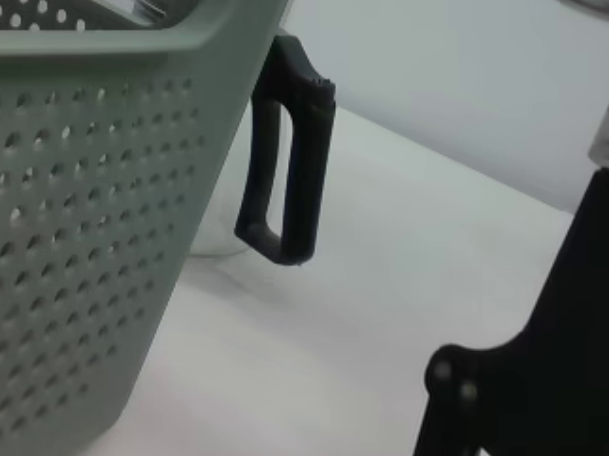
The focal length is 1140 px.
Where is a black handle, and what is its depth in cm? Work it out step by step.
Pixel: (291, 87)
Edges: (271, 259), (301, 48)
Apparent size = sqrt((301 - 271)**2 + (259 - 48)**2) = 213 px
Real size ~ 10.4 cm
Distance = focal length * real size / apparent size = 1140 * 10.4 / 213 = 55.7 cm
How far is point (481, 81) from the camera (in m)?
0.946
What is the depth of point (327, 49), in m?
1.003
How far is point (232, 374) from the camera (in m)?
0.477
